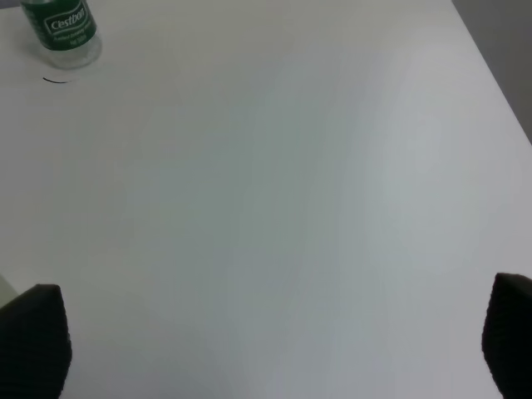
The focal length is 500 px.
Would you say the bottle at (59, 29) is less than 20 centimetres from the gripper's fingertips? (Y/N)
N
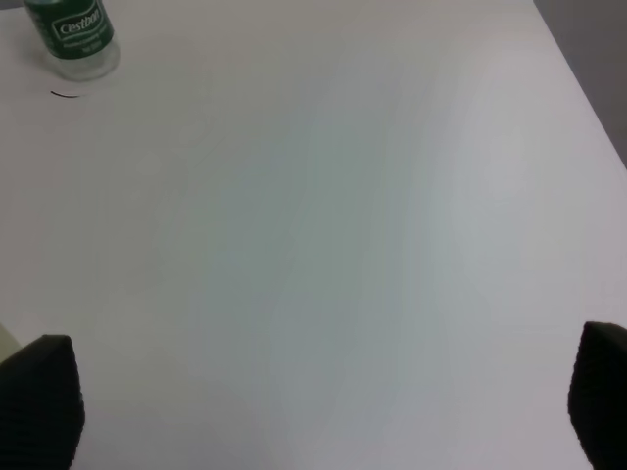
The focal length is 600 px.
Would you say the bottle at (75, 62) is less than 60 centimetres from the gripper's fingertips? (Y/N)
Y
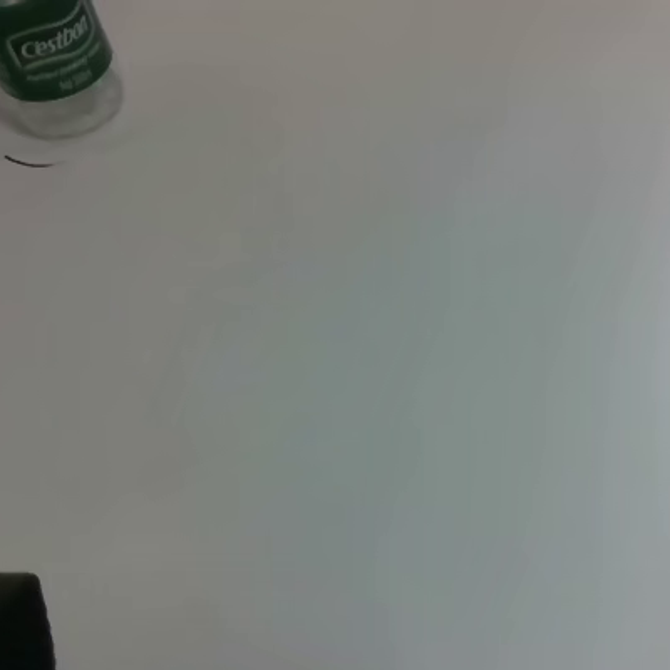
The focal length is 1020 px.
Would you say the bottle at (41, 66) is less than 20 centimetres from the gripper's fingertips? (Y/N)
N
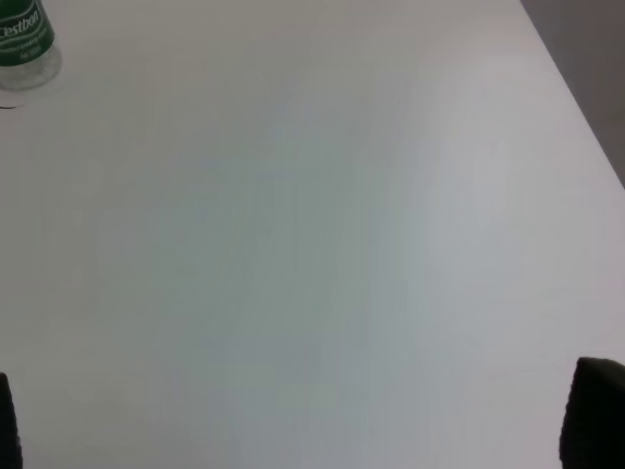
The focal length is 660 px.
Would you say the green label at (7, 38) is less than 33 centimetres from the gripper's fingertips? (Y/N)
N
